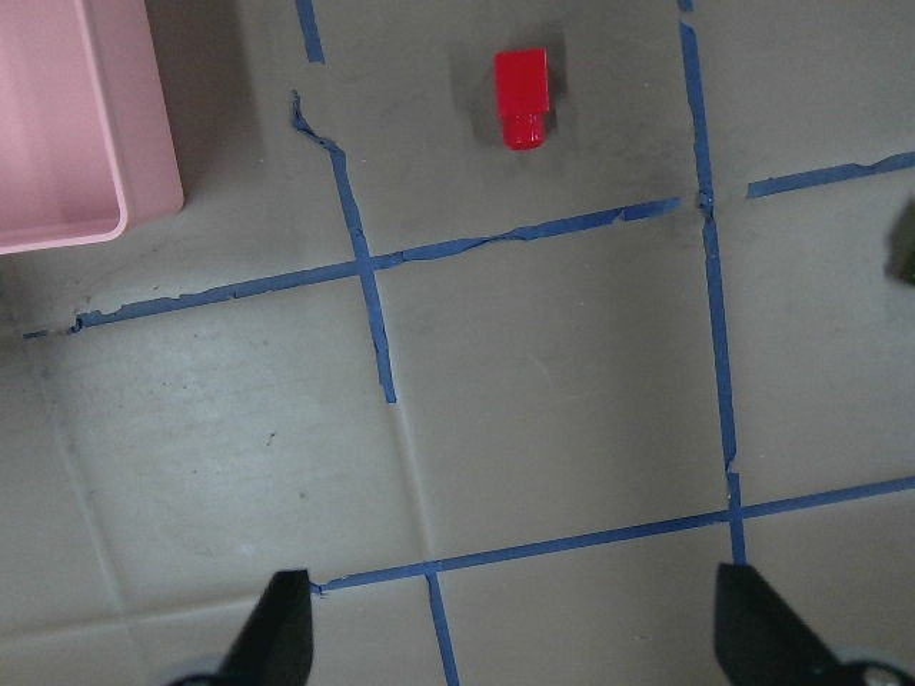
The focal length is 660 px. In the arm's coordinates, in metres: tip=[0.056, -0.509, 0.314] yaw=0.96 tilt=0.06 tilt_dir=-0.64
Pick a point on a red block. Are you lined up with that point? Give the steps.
Red block: pixel (522, 92)
Going straight down, the gripper lands at: (478, 346)
Gap right in the image ≈ 0.028 m
Gap up in the image ≈ 0.165 m
Image right, in the arm's axes = (cos(yaw), sin(yaw)) = (cos(0.96), sin(0.96)) = (0.574, 0.819)
Image up, in the arm's axes = (-sin(yaw), cos(yaw)) = (-0.819, 0.574)
Move = gap right * image right + gap up * image up = 0.028 * (0.574, 0.819) + 0.165 * (-0.819, 0.574) = (-0.119, 0.118) m
New position = tip + move = (0.056, -0.509) + (-0.119, 0.118) = (-0.063, -0.391) m
Distance to move = sqrt((-0.119)^2 + 0.118^2) = 0.168 m
Lined up (within 0.02 m)? 0.168 >= 0.02, so no
